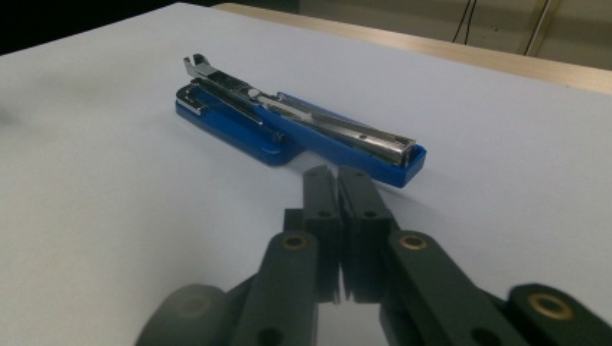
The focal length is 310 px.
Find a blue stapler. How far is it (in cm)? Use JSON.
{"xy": [273, 126], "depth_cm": 20.8}
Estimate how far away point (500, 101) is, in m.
0.25
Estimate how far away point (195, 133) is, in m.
0.25
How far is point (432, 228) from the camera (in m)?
0.17
